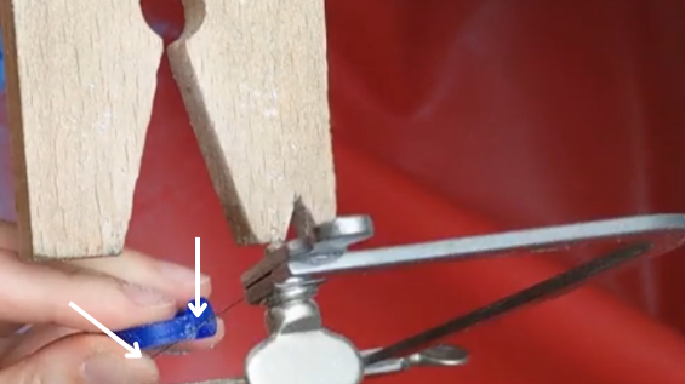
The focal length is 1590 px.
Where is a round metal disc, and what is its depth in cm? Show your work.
Pixel: (303, 370)
Edges: (245, 373), (361, 366)
Span in pixels = sqrt((361 - 245)^2 + (373 - 366)^2) = 116 px
Physical span ≈ 2.6 cm
Depth = focal length * physical span / span in pixels = 1590 * 2.6 / 116 = 35.6 cm
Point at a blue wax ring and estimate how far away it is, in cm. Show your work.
Pixel: (173, 328)
Edges: (123, 339), (216, 319)
Span in pixels = sqrt((216 - 123)^2 + (339 - 319)^2) = 95 px
Physical span ≈ 2.2 cm
Depth = focal length * physical span / span in pixels = 1590 * 2.2 / 95 = 36.8 cm
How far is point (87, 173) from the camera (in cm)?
34.1
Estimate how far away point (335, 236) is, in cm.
33.4
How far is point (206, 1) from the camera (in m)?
0.35
